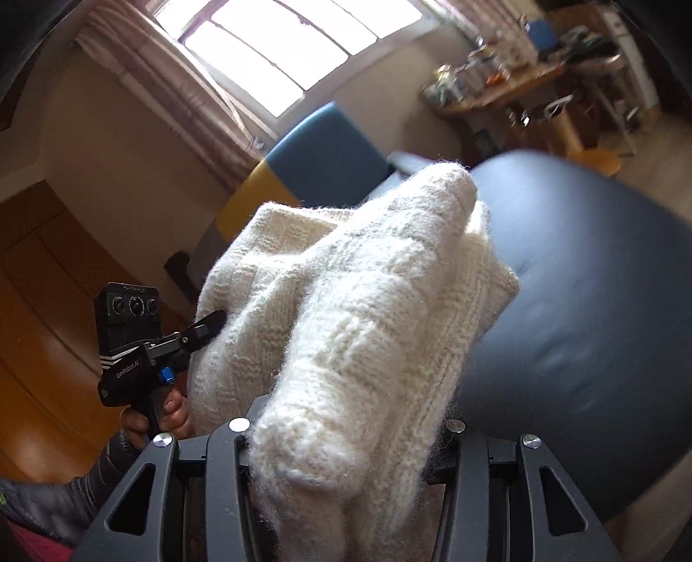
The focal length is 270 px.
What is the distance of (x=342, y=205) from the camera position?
3.523 ft

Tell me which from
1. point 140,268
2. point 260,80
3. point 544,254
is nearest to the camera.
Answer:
point 544,254

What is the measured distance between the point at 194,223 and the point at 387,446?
160.8cm

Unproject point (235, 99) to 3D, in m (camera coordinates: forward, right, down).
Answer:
(1.025, -0.573, -1.083)

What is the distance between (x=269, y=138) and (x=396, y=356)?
1.42 m

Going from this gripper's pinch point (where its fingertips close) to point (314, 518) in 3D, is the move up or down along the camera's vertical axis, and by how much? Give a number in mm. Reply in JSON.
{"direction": "down", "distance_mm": 21}

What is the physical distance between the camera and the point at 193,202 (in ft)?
4.09

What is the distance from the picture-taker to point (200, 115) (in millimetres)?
884

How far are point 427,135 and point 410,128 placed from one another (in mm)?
93

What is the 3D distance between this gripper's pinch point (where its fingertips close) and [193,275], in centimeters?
152.7

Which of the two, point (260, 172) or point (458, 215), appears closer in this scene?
point (458, 215)

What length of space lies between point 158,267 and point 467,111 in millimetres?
1940

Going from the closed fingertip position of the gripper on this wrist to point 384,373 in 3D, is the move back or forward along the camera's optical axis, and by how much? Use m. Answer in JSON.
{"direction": "back", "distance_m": 0.062}

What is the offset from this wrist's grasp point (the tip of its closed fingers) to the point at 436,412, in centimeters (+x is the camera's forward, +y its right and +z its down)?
(-6.0, 2.5, -0.5)

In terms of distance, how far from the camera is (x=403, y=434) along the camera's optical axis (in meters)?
0.07

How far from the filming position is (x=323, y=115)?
0.93m

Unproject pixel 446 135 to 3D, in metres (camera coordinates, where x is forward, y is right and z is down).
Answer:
(1.141, 0.547, -0.891)

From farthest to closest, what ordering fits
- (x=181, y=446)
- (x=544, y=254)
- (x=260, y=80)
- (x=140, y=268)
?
(x=140, y=268)
(x=260, y=80)
(x=544, y=254)
(x=181, y=446)

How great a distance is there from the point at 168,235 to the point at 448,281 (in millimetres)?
1733

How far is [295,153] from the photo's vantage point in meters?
1.00

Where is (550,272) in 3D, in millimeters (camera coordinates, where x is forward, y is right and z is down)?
(230, 230, -35)

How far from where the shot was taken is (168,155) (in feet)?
3.51

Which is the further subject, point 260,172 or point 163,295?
point 163,295

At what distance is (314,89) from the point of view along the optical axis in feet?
3.47

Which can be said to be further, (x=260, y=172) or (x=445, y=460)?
(x=260, y=172)

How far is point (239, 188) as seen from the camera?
3.705ft

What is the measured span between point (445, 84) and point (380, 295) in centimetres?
131.1
